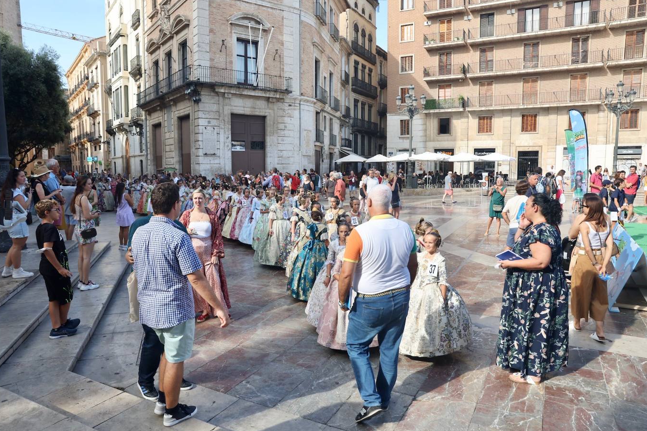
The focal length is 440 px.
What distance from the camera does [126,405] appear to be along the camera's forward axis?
3.50 meters

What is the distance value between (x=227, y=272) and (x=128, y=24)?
108 feet

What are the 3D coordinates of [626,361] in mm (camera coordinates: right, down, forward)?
(2977, 1433, 4373)

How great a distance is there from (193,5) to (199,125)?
5.85 meters

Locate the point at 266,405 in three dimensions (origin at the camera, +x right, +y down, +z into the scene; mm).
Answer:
(-463, 1554, 3627)

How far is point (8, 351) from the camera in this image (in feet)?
14.2

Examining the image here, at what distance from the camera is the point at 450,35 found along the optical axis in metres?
35.6

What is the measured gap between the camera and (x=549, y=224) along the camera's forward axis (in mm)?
3827

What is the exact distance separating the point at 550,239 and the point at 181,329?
118 inches

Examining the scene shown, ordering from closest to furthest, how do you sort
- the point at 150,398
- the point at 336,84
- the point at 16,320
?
the point at 150,398, the point at 16,320, the point at 336,84

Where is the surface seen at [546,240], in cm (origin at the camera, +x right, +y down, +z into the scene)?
(185, 21, 369)

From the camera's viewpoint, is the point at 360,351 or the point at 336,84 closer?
the point at 360,351

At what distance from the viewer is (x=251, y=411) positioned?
3523 millimetres

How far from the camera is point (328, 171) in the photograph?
30580 millimetres

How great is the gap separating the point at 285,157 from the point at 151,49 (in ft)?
38.2

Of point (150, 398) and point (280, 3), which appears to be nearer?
point (150, 398)

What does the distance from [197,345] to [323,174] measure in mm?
24608

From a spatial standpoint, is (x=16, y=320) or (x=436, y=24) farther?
(x=436, y=24)

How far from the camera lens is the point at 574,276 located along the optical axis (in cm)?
505

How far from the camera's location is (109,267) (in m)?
8.05

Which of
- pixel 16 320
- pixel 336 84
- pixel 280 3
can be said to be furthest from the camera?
pixel 336 84

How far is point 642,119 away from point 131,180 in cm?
3684

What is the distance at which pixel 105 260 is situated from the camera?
8.58 meters
